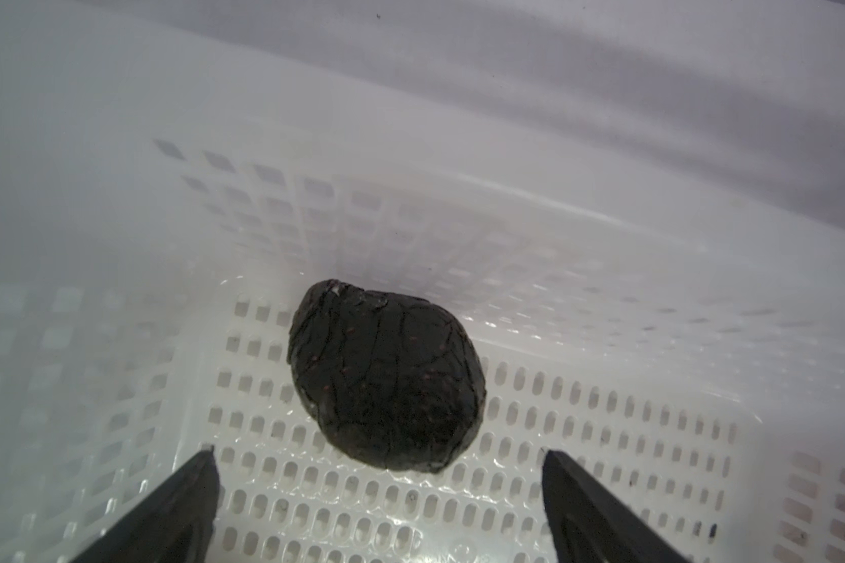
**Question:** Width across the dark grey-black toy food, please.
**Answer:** 6.6 centimetres

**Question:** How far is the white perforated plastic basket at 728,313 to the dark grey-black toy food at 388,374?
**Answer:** 9.1 centimetres

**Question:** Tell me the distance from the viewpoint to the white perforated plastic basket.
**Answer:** 8.6 centimetres

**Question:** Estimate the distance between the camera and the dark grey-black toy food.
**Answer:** 10.6 centimetres

